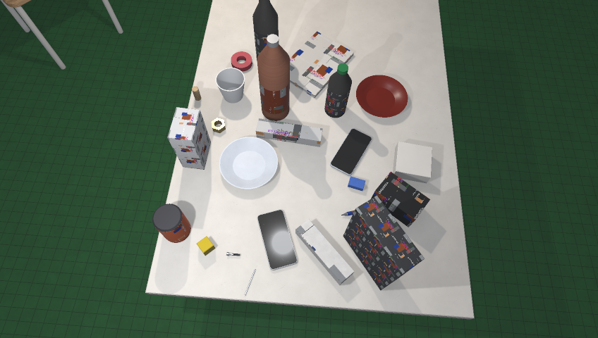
How far does the box at pixel (289, 132) sit from the spot at pixel (167, 150)? Round it. 1.0 meters.
The spot at pixel (308, 68) is how far from the phone at pixel (276, 239)? Round it. 0.6 meters.
Compute the norm of the vector from the plate at pixel (248, 163) to the spot at pixel (429, 188). Round it. 0.5 meters.
Judging from the image, how far is the book at pixel (316, 63) from the spot at pixel (415, 146)? Round it. 0.4 meters.
